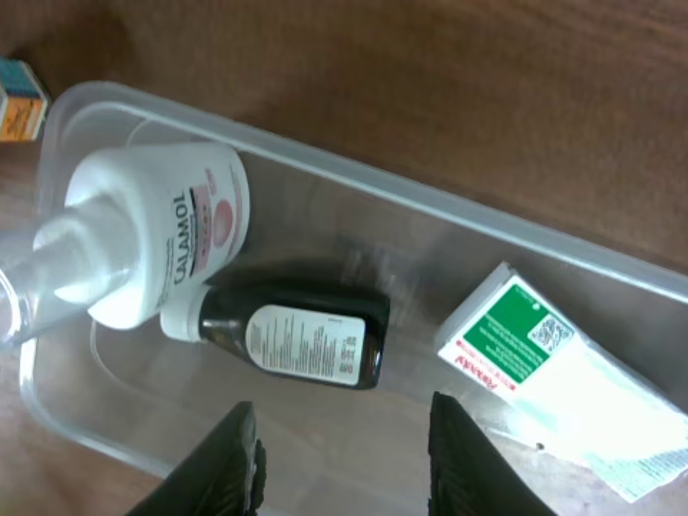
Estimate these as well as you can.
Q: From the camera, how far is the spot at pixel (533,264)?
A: From the viewpoint of this photo, the spot at pixel (533,264) is 0.233m away.
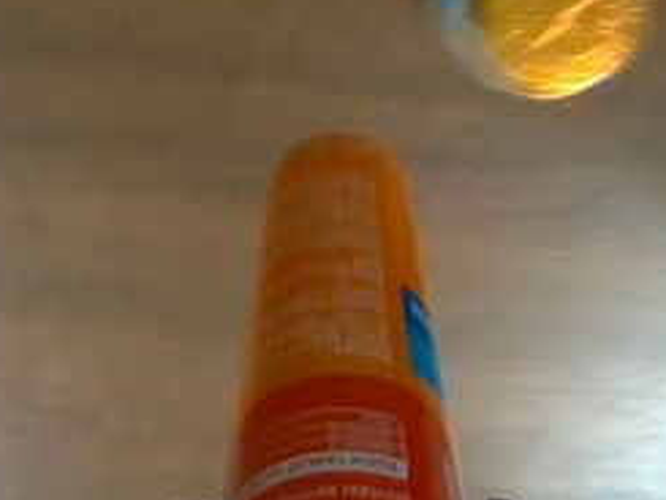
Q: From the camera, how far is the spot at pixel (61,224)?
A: From the viewpoint of this photo, the spot at pixel (61,224) is 0.264m away.
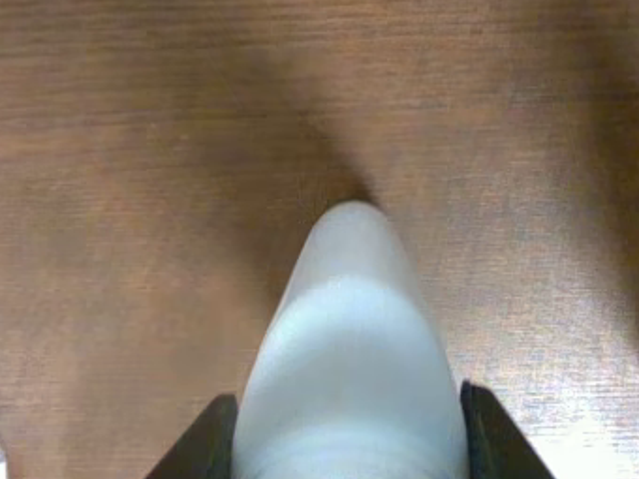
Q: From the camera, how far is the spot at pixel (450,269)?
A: From the viewpoint of this photo, the spot at pixel (450,269) is 0.175m away.
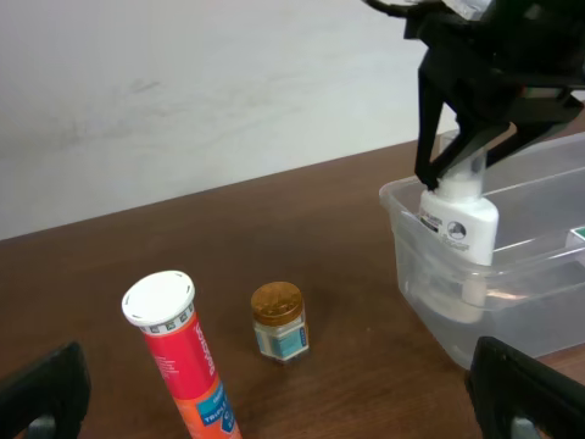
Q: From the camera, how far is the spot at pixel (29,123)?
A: From the viewpoint of this photo, the spot at pixel (29,123) is 0.519m away.
